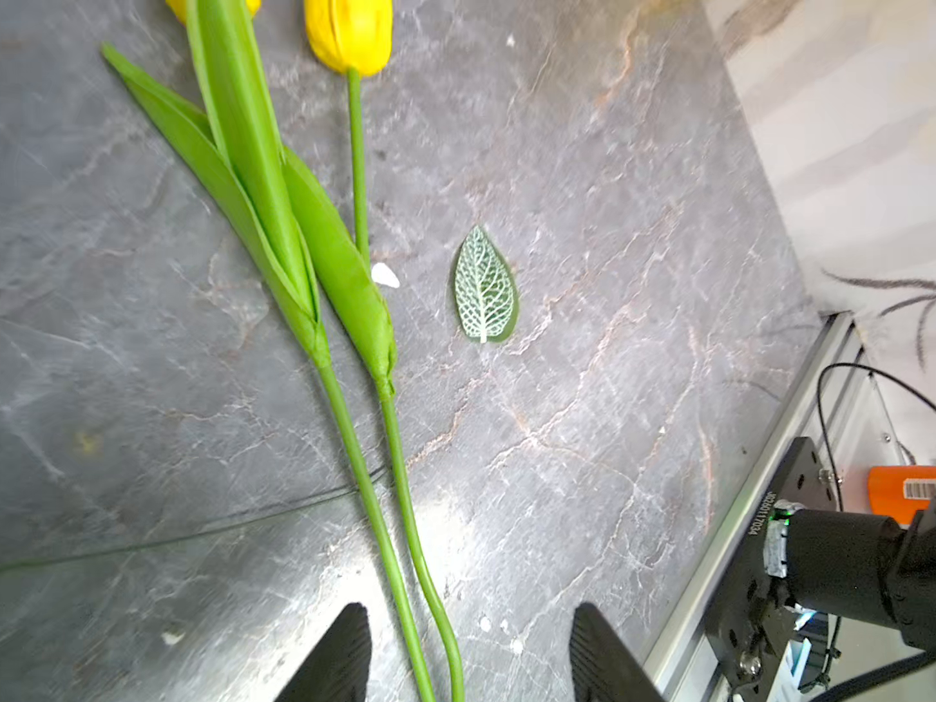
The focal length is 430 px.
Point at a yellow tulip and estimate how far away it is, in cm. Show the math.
Pixel: (348, 25)
Opposite edges: (308, 38), (391, 38)
Apparent size = 391 - 308 = 83 px
Physical size ≈ 3.1 cm
Distance from the camera = focal length · physical size / apparent size = 430 · 3.1 / 83 = 16.1 cm
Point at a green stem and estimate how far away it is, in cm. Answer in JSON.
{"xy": [327, 371], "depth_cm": 15.2}
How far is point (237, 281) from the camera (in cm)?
15.0
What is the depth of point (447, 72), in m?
0.21
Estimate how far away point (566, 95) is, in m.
0.26
